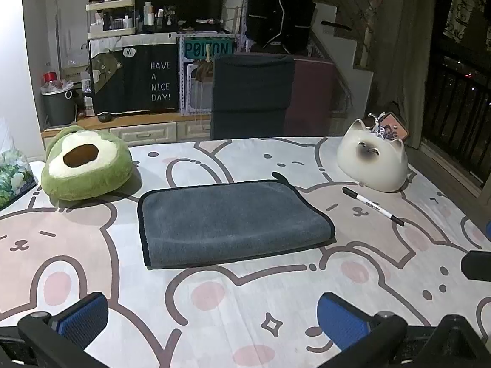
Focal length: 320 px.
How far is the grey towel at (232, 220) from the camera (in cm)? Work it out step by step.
True size ≈ 30.4 cm
Opposite edges: (139, 234), (316, 208)
Size in the image = √((316 − 139)² + (234 − 208)²) = 179 px
Distance = focal length × true size ÷ size in the image = 320 × 30.4 ÷ 179 = 54.3 cm
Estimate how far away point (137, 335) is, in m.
0.366
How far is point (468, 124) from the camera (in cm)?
207.3
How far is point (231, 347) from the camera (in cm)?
36.0
